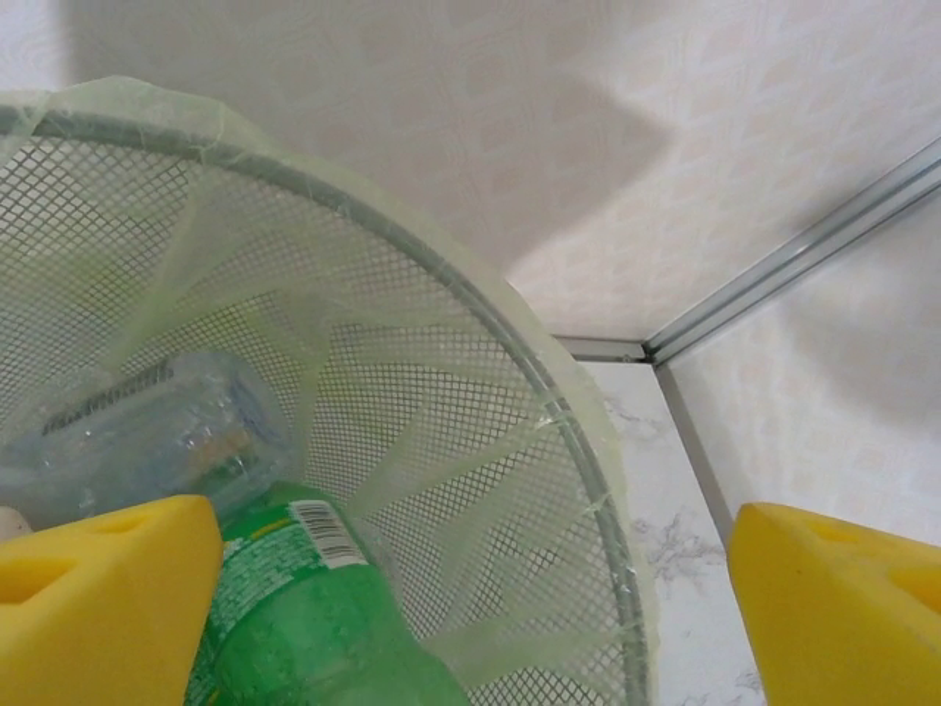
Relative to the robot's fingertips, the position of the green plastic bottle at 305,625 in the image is lower.
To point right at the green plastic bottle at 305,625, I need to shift 4.5 cm left and 6.7 cm down.
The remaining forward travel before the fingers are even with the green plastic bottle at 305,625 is 2.8 cm.
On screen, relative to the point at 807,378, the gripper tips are lower.
